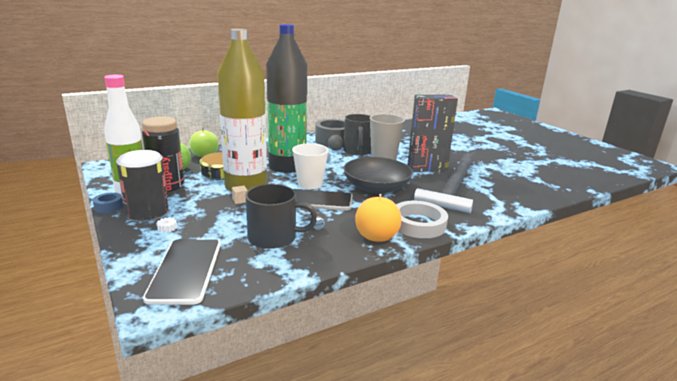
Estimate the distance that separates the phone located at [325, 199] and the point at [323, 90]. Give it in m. 0.657m
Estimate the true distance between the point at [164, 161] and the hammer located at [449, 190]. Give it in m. 0.566m
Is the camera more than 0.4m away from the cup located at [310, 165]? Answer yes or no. yes
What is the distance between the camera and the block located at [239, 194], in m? 0.908m
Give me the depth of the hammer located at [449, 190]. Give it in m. 0.952m
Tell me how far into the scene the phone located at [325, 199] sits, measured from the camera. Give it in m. 0.928m
